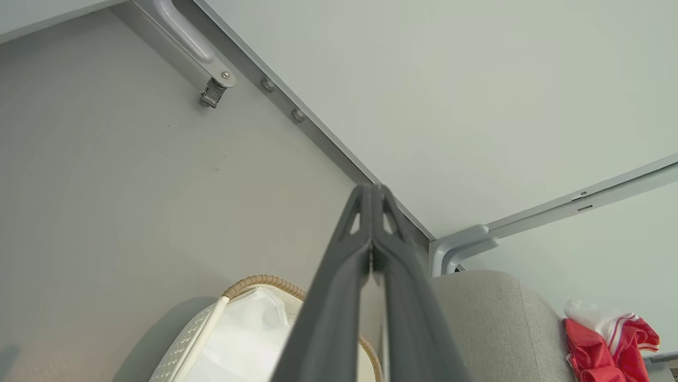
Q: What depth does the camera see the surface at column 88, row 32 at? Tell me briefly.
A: 51.7 cm, roughly.
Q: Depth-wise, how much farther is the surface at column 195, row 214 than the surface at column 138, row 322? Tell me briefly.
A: About 11.0 cm further away.
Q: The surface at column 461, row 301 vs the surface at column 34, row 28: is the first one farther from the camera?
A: Yes.
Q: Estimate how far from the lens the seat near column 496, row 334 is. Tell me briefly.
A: It's about 53.8 cm away.
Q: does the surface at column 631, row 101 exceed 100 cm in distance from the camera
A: No.
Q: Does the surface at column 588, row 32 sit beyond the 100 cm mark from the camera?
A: No.
